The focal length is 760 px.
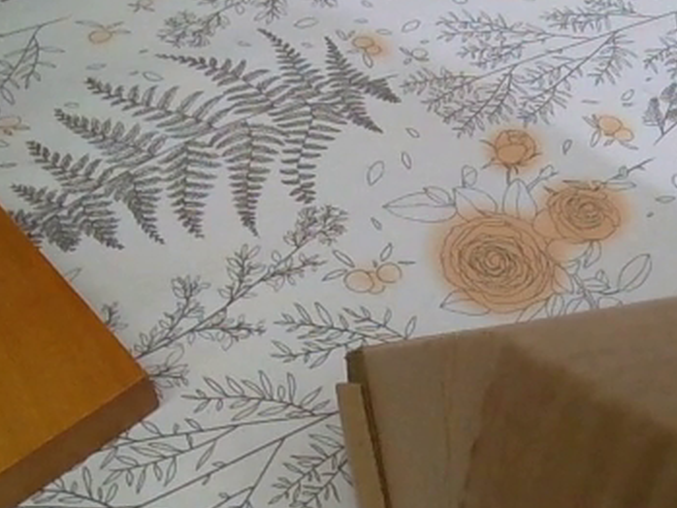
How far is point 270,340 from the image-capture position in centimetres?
23.8

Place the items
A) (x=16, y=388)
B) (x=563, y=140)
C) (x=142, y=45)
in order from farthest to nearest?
(x=142, y=45) > (x=563, y=140) > (x=16, y=388)

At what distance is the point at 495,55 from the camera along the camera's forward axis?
32.8cm

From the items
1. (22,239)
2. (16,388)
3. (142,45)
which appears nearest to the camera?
(16,388)

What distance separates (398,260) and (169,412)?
8.8 cm

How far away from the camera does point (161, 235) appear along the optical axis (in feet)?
0.867

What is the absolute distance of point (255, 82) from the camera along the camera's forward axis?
31.4cm

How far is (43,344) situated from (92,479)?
0.039 meters

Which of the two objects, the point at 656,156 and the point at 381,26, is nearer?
the point at 656,156

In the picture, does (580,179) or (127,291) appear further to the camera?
(580,179)

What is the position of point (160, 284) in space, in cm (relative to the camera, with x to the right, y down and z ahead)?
(-5.6, 1.0, 25.2)

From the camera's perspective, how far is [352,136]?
11.62 inches

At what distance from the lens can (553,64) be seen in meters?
0.325

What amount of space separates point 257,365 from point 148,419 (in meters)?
0.034

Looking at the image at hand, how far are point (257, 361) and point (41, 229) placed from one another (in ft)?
0.292

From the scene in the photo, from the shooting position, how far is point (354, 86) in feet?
1.027

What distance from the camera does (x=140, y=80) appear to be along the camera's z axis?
31.3cm

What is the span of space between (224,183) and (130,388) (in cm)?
9.3

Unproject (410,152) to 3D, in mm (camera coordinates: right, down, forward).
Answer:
(28, -38, 290)

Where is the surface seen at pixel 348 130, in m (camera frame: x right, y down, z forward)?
(0.005, -0.047, 0.297)

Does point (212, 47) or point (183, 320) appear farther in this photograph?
point (212, 47)

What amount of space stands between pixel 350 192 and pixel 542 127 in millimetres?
86

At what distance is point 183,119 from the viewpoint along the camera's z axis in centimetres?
30.0
